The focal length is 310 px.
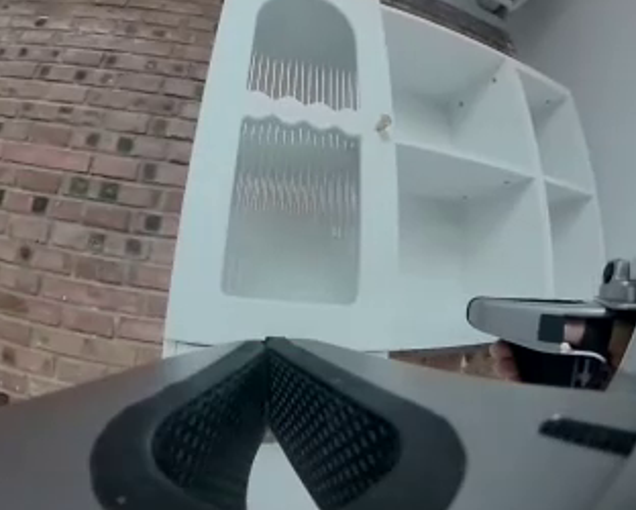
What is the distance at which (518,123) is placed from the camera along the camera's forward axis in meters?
0.626

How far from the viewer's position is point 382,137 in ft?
1.456

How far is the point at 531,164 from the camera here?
606 mm

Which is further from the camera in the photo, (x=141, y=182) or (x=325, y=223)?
(x=141, y=182)

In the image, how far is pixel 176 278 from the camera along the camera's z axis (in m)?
0.340

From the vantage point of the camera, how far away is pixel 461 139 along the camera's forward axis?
79.6cm

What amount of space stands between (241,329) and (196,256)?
0.337ft

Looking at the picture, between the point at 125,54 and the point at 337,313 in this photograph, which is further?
the point at 125,54

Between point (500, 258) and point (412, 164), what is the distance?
1.078 feet

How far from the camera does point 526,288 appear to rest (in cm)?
62.8

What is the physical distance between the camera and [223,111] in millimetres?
365

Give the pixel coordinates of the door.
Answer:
[294, 188]

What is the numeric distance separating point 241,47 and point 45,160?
54.1 cm

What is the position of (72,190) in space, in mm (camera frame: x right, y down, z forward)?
(-539, -119, 537)

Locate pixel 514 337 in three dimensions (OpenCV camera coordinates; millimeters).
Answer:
(137, 62, 210)

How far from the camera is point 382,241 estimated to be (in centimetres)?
43.2

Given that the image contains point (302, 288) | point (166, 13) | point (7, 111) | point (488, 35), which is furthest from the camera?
point (488, 35)

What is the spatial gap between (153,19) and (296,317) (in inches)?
33.63
